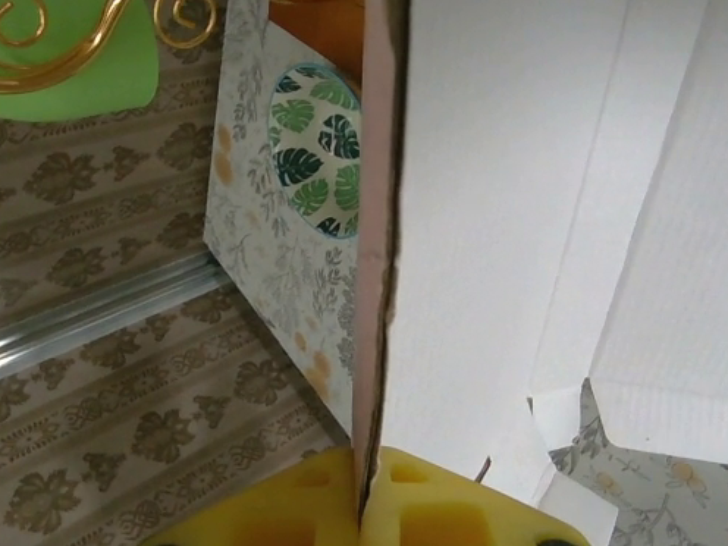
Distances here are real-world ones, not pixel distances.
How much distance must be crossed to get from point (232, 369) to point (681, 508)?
1.765ft

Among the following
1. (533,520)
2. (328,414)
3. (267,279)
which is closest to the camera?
(533,520)

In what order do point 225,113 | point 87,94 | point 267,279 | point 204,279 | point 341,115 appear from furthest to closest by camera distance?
point 204,279 → point 267,279 → point 225,113 → point 341,115 → point 87,94

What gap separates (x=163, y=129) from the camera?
1.959 ft

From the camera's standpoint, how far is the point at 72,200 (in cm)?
58.7

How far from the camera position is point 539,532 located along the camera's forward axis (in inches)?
2.62

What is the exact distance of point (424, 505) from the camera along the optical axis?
0.07 meters

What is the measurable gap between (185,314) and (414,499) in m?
0.74

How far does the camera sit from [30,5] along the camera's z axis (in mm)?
249

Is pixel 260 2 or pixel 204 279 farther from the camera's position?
pixel 204 279

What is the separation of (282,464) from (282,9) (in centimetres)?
52.0

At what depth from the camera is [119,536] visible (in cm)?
59.2

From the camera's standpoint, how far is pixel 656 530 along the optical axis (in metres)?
0.37

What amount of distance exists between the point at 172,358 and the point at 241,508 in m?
0.70

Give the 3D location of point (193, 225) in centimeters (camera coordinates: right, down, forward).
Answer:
(-22.5, -6.3, 74.8)

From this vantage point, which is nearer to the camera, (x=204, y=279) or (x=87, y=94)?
(x=87, y=94)

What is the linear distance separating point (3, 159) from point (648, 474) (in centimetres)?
56.8

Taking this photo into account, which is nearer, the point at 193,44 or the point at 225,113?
the point at 193,44

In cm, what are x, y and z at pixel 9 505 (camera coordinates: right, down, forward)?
(-36.6, 24.0, 58.1)

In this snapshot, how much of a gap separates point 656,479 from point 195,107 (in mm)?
531

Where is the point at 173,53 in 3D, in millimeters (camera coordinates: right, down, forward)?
(-181, -209, 536)

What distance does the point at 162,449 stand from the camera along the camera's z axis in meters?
0.66

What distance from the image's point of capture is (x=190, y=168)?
667 mm
